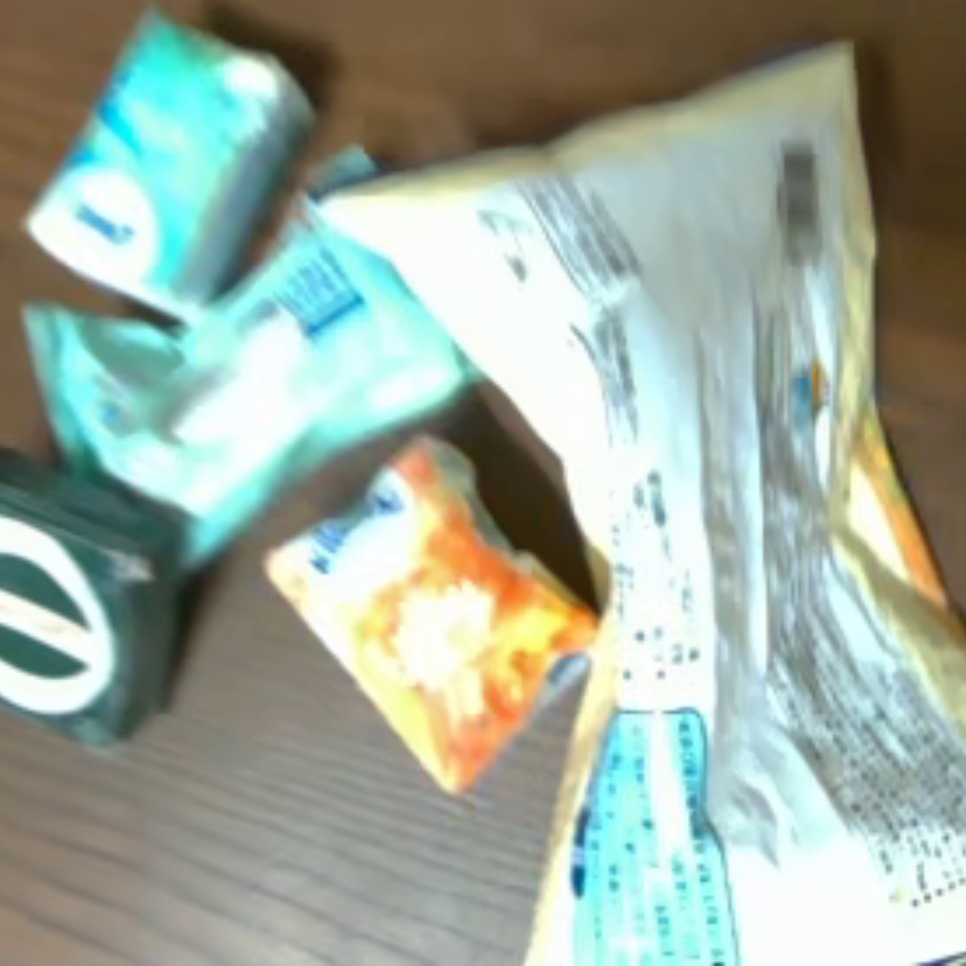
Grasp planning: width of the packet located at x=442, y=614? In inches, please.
About 2.4 in.
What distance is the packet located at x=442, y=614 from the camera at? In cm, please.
25.6 cm.
